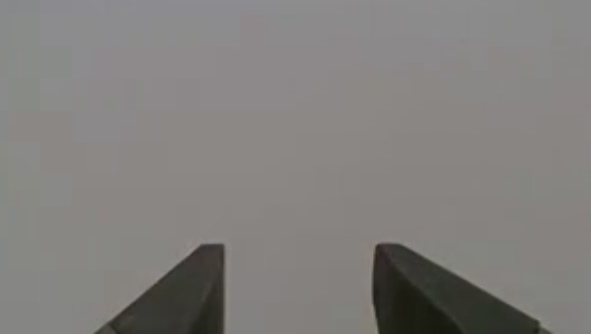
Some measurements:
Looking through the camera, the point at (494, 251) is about 18.3 cm away.
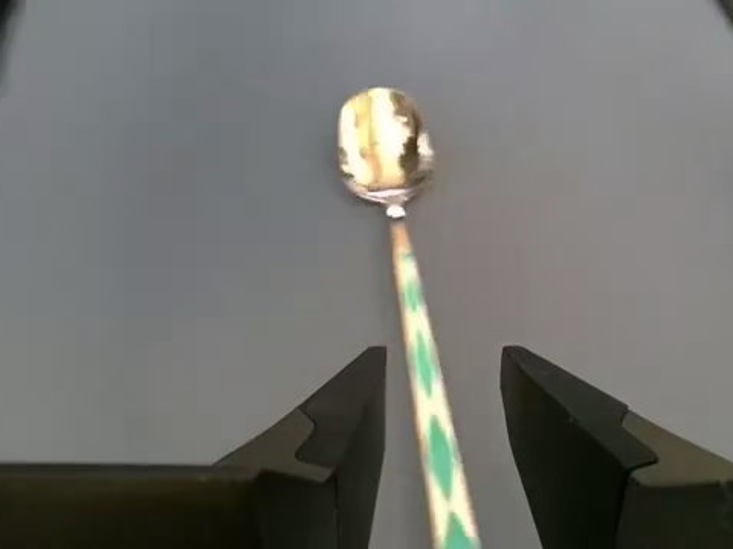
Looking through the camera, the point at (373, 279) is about 18.0 cm away.
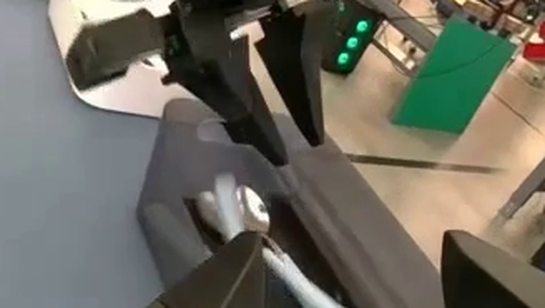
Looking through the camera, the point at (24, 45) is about 48.5 cm away.
